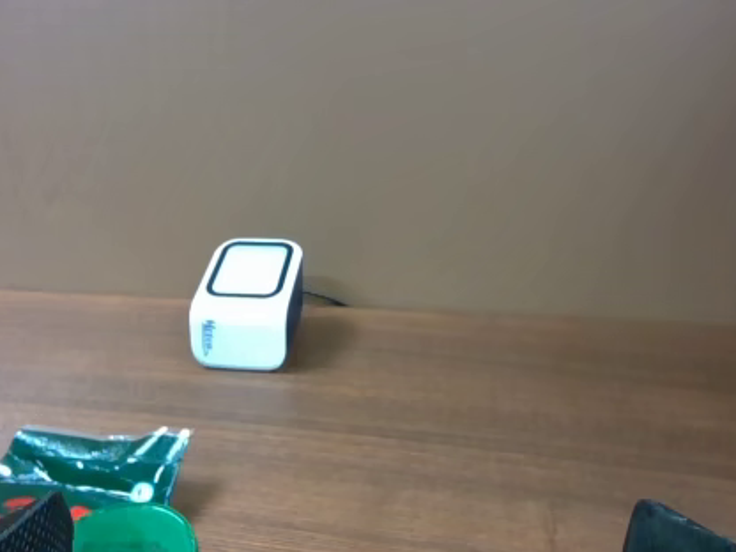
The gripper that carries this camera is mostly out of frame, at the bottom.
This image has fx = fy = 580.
Relative to the jaws, the side-to-side position of the packet at pixel <115, 469> is 15.0 cm to the left.
For the fingertips to be even with the packet at pixel <115, 469>, the arm must advance 21.8 cm.
